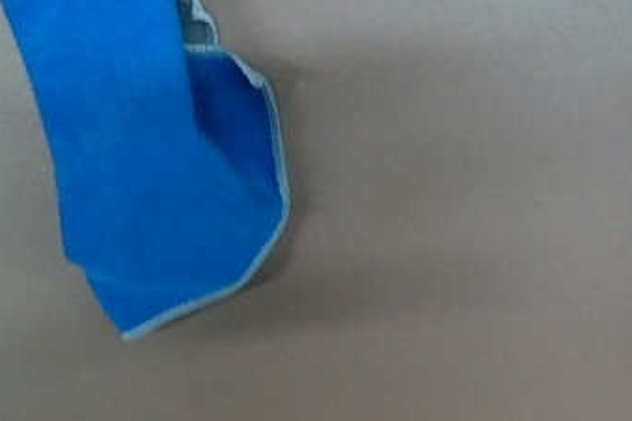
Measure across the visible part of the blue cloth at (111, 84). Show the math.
True size ≈ 10.2 cm
Edges: (38, 106), (226, 51)
Size in pixels = sqrt((226 - 38)^2 + (106 - 51)^2) = 196 px
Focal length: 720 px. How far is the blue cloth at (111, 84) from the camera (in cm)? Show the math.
Depth = focal length * true size / size in pixels = 720 * 10.2 / 196 = 37.5 cm
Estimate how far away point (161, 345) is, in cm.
44.5
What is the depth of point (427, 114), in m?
0.381
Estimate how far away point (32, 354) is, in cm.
45.2
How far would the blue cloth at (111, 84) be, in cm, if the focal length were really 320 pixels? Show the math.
Depth = focal length * true size / size in pixels = 320 * 10.2 / 196 = 16.7 cm
